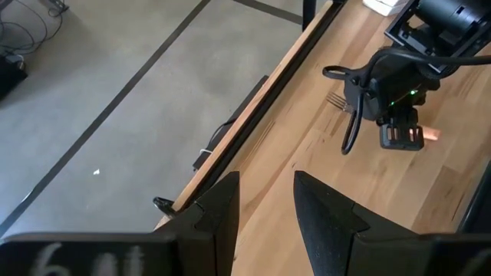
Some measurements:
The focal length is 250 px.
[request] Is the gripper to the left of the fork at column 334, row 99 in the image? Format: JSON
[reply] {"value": true}
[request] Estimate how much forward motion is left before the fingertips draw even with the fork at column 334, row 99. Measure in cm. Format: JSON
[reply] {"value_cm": 40.9}
